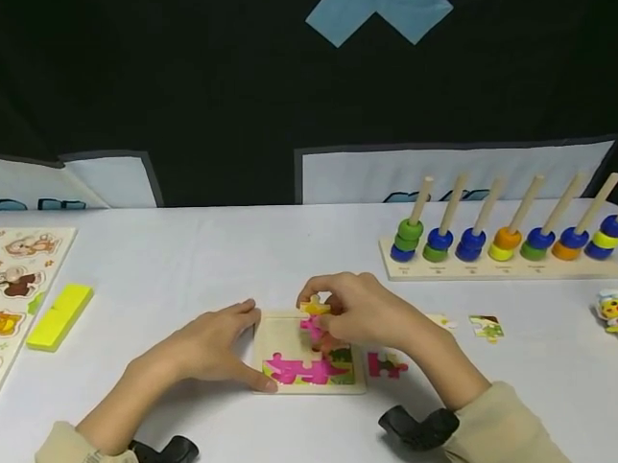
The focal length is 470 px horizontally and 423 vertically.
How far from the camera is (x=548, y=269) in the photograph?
1.915ft

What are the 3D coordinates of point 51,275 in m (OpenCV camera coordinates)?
(-0.306, 0.059, 0.534)

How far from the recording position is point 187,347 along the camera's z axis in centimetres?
37.6

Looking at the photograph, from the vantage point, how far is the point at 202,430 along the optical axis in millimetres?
401

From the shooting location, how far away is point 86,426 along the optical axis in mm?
326

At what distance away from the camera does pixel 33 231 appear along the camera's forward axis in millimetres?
596

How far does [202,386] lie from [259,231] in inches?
9.72

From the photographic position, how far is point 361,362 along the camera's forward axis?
0.467 metres

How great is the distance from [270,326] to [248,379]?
9.0 cm

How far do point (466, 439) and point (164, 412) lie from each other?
260 mm

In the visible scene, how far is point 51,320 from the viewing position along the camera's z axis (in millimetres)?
481

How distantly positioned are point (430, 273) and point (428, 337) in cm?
22.0

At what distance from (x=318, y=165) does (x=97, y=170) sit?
28.9cm

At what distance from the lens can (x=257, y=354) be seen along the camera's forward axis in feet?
1.537

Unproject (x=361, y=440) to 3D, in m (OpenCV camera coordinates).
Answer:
(0.046, 0.206, 0.404)

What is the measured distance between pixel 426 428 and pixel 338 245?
0.963 feet

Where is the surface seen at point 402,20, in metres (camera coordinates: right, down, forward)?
(0.092, -0.235, 0.486)

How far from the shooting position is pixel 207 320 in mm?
413
